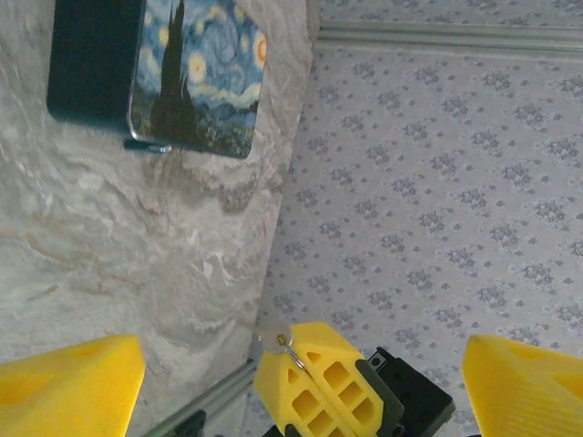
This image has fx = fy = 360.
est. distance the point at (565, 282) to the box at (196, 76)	69.7 centimetres
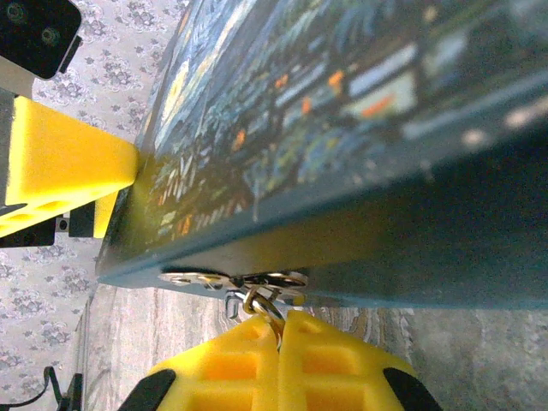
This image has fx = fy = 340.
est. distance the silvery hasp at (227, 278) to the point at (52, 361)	79.5 centimetres
